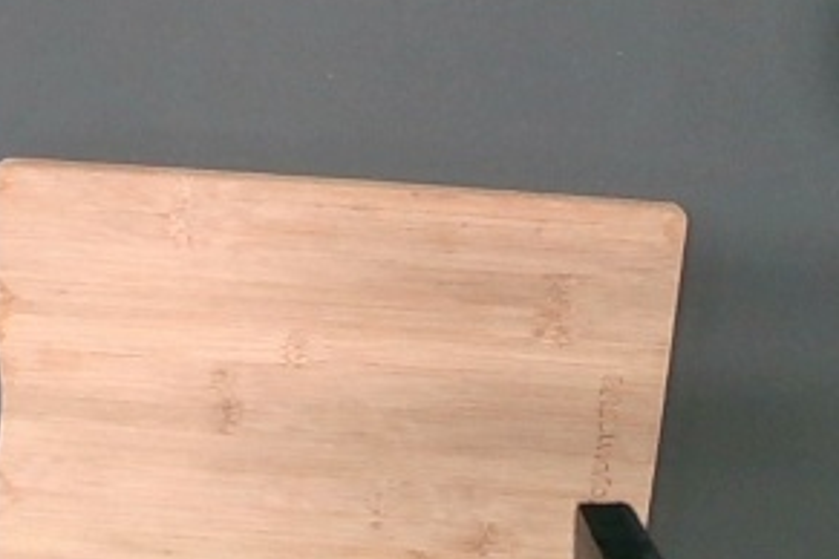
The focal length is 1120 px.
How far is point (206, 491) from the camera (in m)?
0.566
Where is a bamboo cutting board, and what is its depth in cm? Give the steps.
Location: (309, 404)
Opposite edges: (0, 385), (659, 432)
Apparent size = √((659 - 0)² + (432 - 385)²) = 661 px
True size ≈ 32.7 cm
Distance = focal length · true size / apparent size = 1120 · 32.7 / 661 = 55.4 cm
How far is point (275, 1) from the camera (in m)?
0.527
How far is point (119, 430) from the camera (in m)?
0.561
